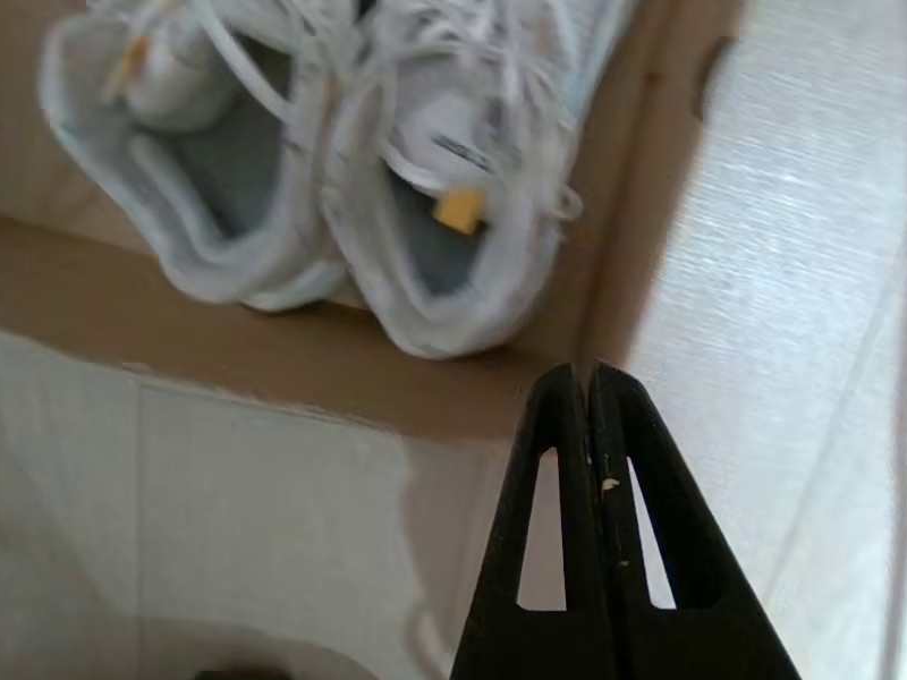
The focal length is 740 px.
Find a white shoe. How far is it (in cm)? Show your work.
Position in the image: (479, 71)
Opposite edges: (334, 127), (572, 190)
Apparent span = sqrt((572 - 334)^2 + (190 - 127)^2) = 246 px
Real span: about 8.6 cm
Depth = focal length * real span / apparent span = 740 * 8.6 / 246 = 25.9 cm
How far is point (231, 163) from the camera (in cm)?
30.0
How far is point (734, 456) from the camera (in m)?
0.438
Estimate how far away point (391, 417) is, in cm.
29.8
